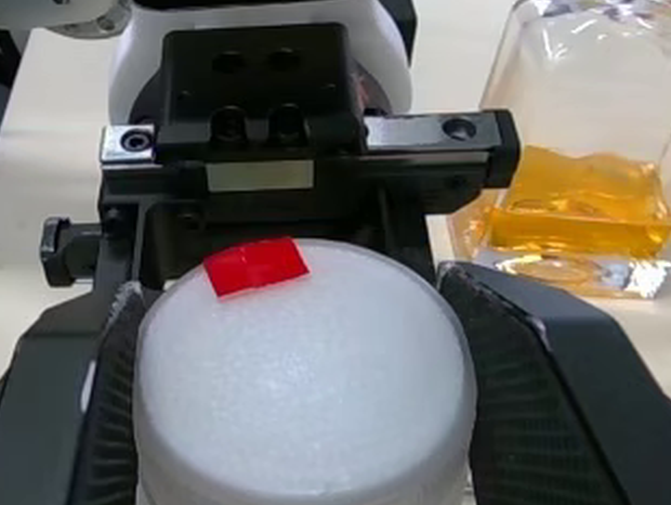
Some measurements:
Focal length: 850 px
(1) For this photo, is pixel (591,57) or pixel (310,89) closer to the camera?
Solution: Pixel (310,89).
(2) How far does pixel (139,311) lie from the point of view of this shot?
Solution: 9.5 centimetres.
(3) Find the depth of pixel (174,462).
Solution: 8.3 centimetres.
(4) Now find how far pixel (310,89) is from pixel (591,57).
Solution: 20.3 centimetres.
